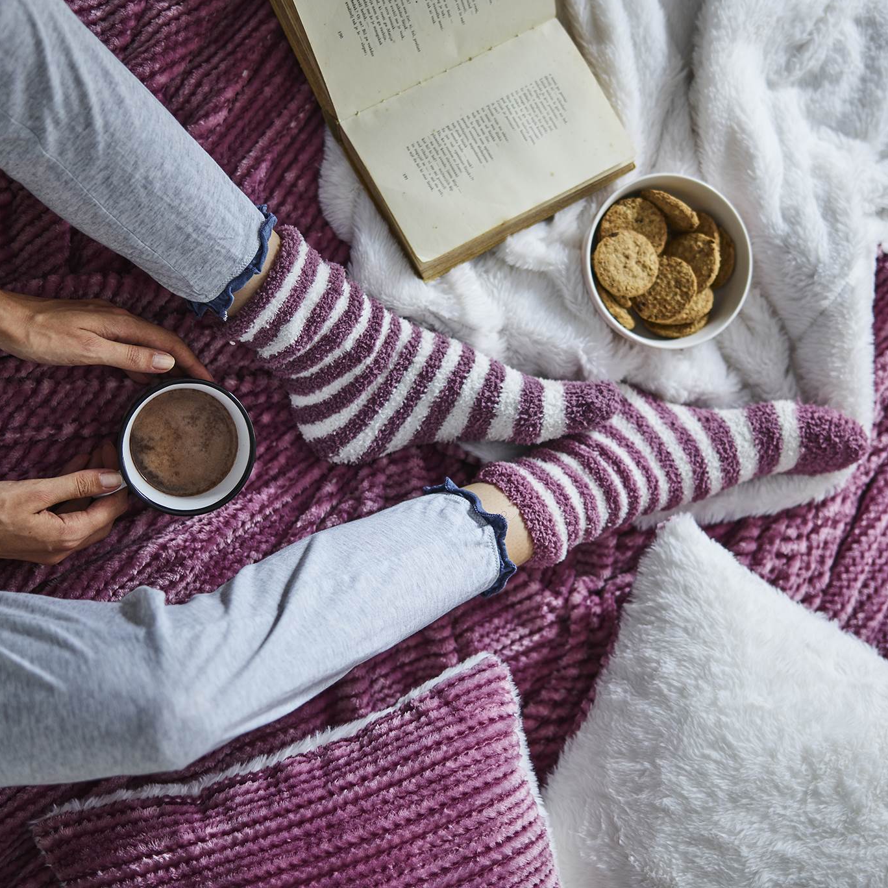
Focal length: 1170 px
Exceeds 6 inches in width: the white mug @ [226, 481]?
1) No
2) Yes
1
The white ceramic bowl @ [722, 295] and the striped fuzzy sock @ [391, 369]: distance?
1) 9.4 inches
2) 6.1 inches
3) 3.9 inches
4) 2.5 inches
1
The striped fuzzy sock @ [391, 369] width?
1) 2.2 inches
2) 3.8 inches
2
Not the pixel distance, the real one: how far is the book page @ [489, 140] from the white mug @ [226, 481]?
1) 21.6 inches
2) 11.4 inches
2
